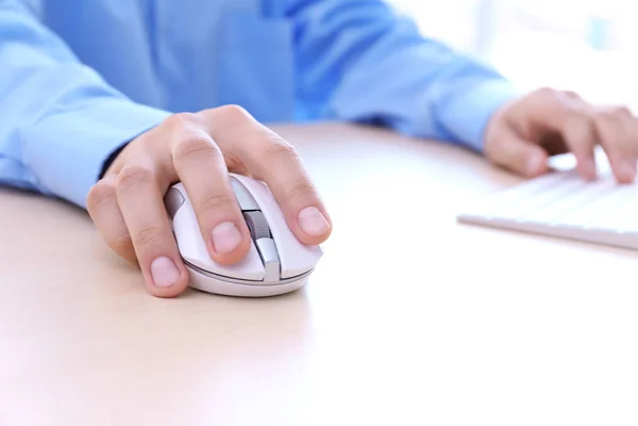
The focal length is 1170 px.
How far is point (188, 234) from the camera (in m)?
0.509
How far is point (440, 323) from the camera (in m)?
0.486
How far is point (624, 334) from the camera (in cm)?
48.0
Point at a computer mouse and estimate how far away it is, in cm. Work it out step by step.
Location: (262, 257)
Opposite edges: (166, 210), (311, 272)
Size in pixels = sqrt((311 - 166)^2 + (272 - 210)^2) = 158 px
Physical size: about 6.8 cm
Distance = focal length * physical size / size in pixels = 1170 * 6.8 / 158 = 50.4 cm
